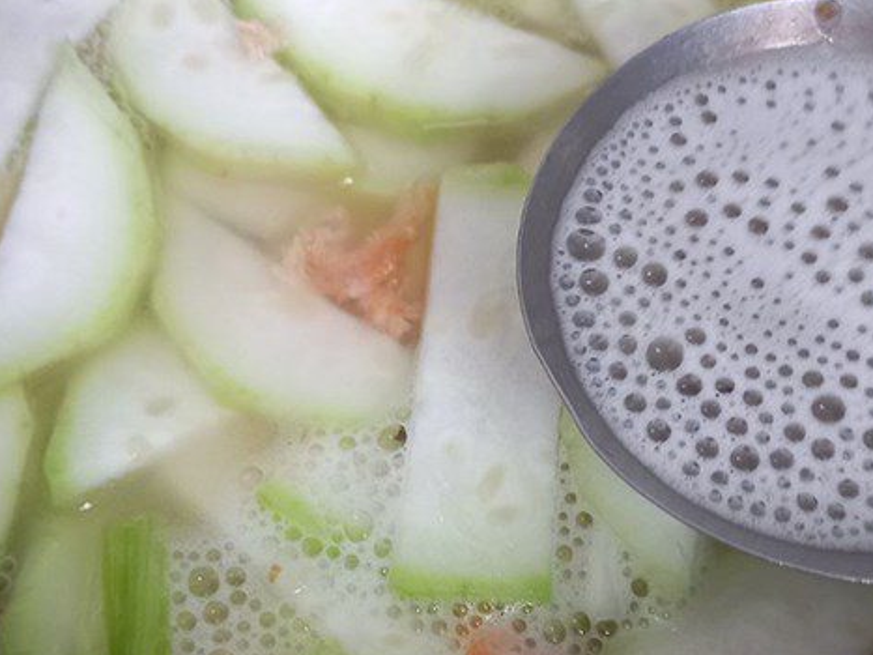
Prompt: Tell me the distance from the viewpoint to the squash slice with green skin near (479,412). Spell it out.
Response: three hundred thirty-four millimetres

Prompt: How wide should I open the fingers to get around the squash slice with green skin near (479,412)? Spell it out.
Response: twenty millimetres

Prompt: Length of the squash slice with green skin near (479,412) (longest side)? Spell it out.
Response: sixty millimetres

